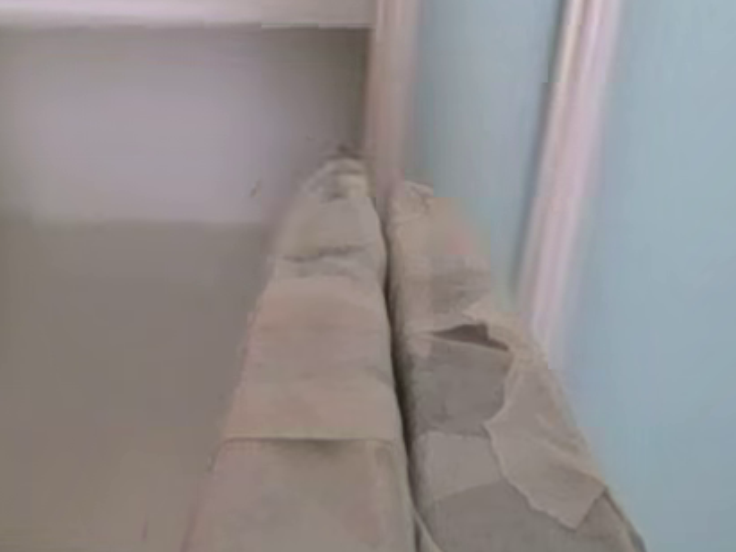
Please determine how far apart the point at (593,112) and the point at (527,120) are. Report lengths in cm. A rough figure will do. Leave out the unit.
4
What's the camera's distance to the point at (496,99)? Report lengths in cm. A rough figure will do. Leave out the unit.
55
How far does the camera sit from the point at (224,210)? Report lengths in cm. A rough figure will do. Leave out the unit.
119
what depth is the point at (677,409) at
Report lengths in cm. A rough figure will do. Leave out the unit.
63
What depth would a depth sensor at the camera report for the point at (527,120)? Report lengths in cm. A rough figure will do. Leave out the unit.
55
